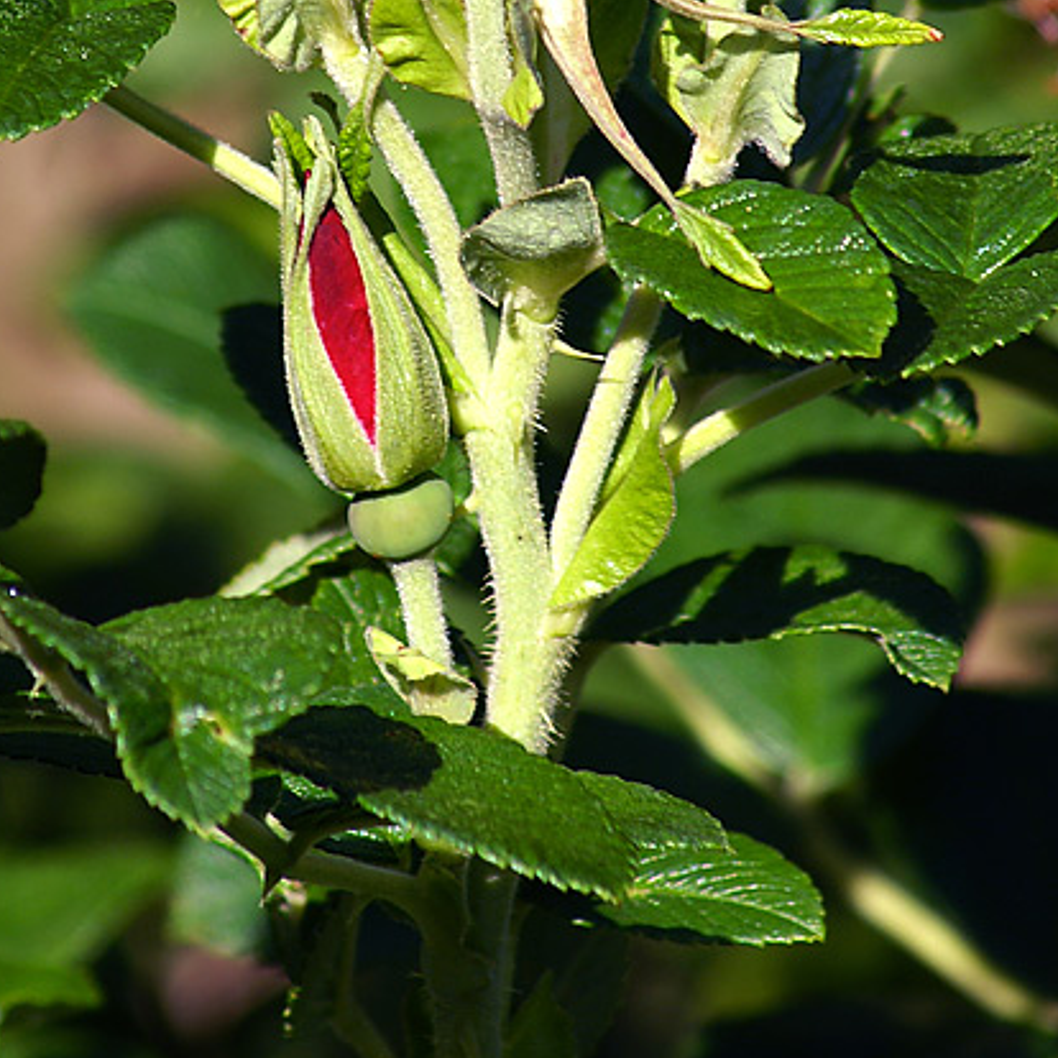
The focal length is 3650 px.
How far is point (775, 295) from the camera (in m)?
0.278
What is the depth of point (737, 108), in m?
0.299
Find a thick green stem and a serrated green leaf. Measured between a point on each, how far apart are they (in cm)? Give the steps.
Thick green stem: pixel (514, 530), depth: about 29.9 cm
Serrated green leaf: pixel (796, 606), depth: about 31.7 cm
Offset across the image: about 2.6 cm
Depth offset = 31.7 - 29.9 = 1.8 cm
Distance = sqrt(offset across the image^2 + depth offset^2) = sqrt(2.6^2 + 1.8^2) = 3.2 cm
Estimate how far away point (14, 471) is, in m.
0.286
